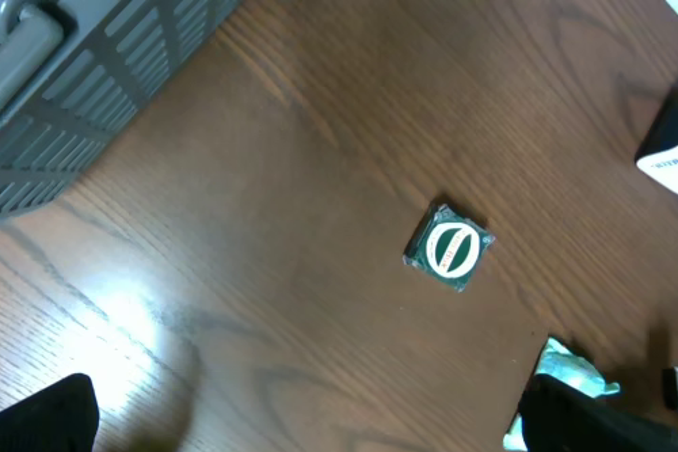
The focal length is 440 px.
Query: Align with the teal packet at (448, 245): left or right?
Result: The answer is right.
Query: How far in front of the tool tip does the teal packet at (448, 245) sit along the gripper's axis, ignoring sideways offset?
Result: 30.0 cm more.
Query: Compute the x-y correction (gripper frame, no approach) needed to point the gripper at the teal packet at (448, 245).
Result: Move the gripper 13.4 cm to the right and 10.9 cm down.
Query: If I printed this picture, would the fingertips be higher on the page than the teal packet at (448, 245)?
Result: No.
